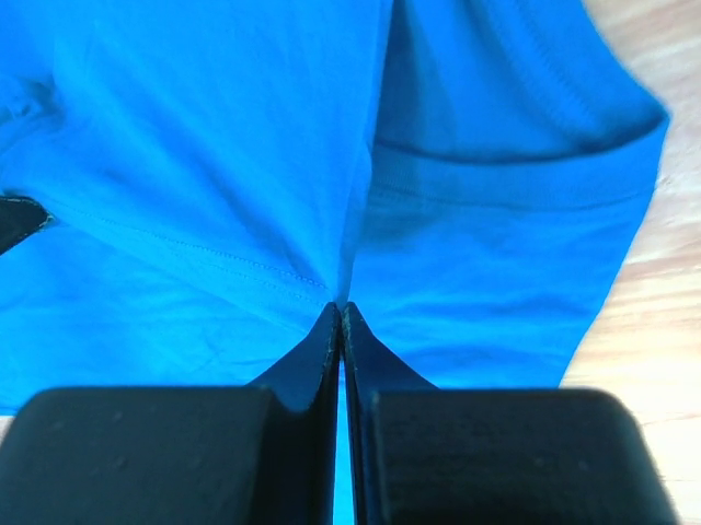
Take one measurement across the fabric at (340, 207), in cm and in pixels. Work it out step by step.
Actual size ≈ 25.4 cm
Endpoints: (46, 207), (646, 207)
Apparent size = 646 - 46 = 600 px
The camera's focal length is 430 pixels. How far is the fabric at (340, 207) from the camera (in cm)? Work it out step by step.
Distance = focal length * actual size / apparent size = 430 * 25.4 / 600 = 18.2 cm
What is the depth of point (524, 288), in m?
0.162
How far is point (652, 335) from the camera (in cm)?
15.5
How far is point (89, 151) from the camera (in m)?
0.206
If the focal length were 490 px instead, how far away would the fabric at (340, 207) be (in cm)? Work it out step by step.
Distance = focal length * actual size / apparent size = 490 * 25.4 / 600 = 20.7 cm
